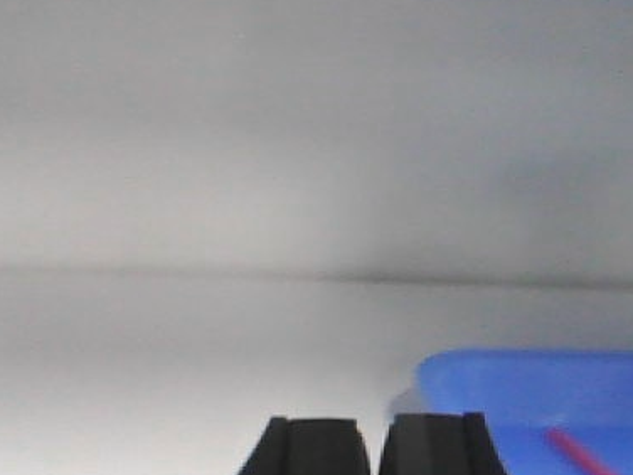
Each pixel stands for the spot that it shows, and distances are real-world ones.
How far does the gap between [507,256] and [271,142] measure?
184 millimetres

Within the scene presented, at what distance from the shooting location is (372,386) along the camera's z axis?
1.358 ft

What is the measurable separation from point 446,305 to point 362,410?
15.7 centimetres

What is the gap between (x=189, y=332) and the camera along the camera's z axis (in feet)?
1.530

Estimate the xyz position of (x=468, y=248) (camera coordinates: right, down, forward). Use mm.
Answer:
(107, 8, 573)

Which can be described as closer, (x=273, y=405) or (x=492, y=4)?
(x=273, y=405)

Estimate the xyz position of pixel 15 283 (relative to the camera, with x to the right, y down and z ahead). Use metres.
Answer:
(-0.182, 0.029, 0.521)

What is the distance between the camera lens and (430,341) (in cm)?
47.3

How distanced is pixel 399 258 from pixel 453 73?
0.426 feet

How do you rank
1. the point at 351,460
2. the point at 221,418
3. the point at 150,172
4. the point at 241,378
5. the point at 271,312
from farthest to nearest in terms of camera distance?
the point at 150,172 → the point at 271,312 → the point at 241,378 → the point at 221,418 → the point at 351,460

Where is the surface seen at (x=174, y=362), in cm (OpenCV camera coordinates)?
(-7.2, 6.4, 42.8)

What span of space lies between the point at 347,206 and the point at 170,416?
22.4 centimetres

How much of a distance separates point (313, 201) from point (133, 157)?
0.117 m

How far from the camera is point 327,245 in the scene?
56.3 centimetres

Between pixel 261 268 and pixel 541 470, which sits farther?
pixel 261 268

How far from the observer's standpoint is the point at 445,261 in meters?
0.575

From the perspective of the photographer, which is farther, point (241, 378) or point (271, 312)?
point (271, 312)

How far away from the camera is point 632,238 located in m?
0.584

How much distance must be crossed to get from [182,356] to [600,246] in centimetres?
31.5

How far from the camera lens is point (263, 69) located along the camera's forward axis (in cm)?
52.6

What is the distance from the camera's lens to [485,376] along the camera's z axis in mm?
376

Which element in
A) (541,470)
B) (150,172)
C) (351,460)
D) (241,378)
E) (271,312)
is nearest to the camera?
(351,460)

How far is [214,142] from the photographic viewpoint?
1.758 ft
